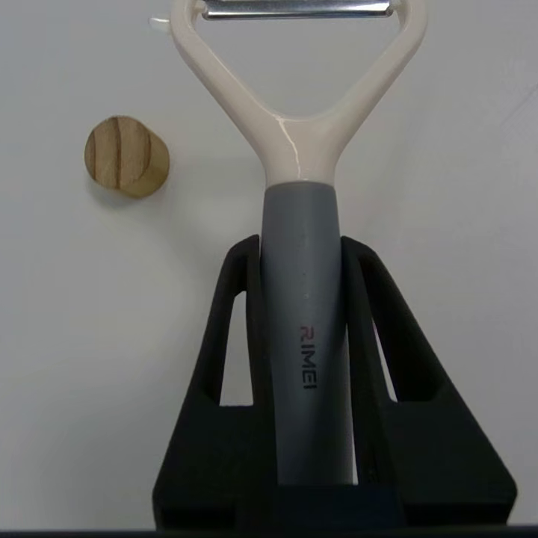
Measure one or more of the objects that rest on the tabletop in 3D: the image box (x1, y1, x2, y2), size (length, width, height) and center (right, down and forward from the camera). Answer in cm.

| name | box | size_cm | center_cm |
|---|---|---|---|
| wooden cylinder | [84, 116, 170, 198] | [3.5, 3.1, 2.2] | [-6.1, -4.9, 22.0] |

